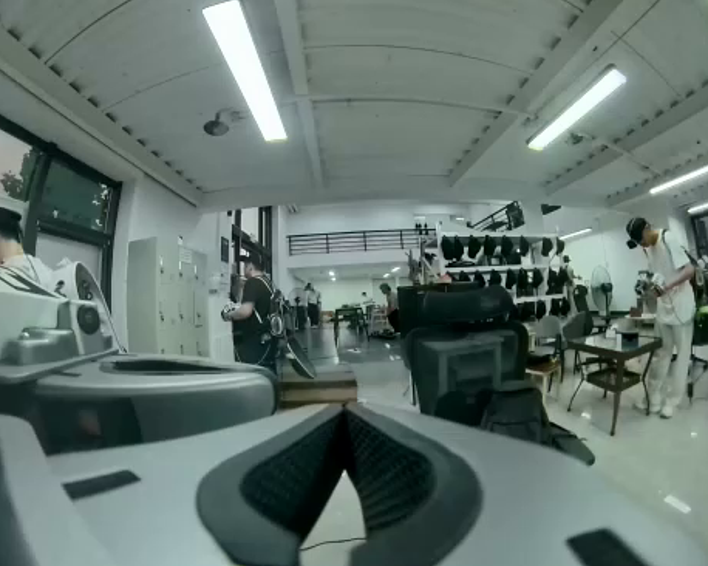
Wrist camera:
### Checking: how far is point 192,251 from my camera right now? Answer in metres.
Approximately 2.375 metres.

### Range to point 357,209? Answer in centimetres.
Approximately 558.6 centimetres.

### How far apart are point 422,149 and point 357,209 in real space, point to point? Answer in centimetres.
Looks like 310.6 centimetres.

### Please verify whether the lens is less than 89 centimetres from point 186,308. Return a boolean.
false

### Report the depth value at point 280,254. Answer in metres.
Looks like 5.412 metres.

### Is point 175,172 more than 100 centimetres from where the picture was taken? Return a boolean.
true

